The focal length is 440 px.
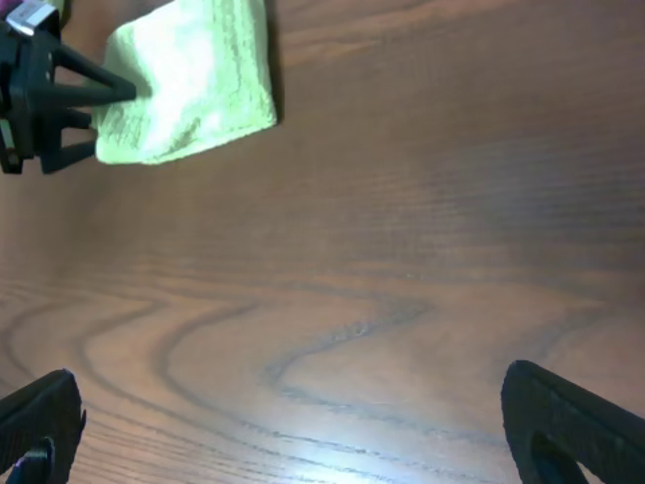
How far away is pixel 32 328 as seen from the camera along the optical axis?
1.256 ft

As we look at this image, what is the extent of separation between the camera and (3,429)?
0.067 m

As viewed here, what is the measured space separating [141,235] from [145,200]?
31mm

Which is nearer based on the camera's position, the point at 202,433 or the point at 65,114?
the point at 202,433

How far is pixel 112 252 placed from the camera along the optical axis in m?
0.361

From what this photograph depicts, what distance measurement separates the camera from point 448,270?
24.7 cm

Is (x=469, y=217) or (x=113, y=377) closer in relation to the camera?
(x=469, y=217)

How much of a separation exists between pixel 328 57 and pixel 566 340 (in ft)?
0.764

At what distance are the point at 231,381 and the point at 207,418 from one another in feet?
0.102

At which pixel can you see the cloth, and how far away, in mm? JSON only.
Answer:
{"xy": [196, 74], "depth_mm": 319}

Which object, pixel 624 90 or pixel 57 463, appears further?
pixel 624 90

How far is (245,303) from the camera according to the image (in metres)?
0.295

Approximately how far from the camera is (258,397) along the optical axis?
275 mm

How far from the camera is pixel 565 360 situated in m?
0.216

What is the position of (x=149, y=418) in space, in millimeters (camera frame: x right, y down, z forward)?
(-125, 128, 305)

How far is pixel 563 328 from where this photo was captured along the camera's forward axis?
0.219 metres

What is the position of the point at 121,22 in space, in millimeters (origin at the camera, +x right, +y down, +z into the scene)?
(-212, -232, 438)

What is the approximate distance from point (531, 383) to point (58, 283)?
0.410 meters
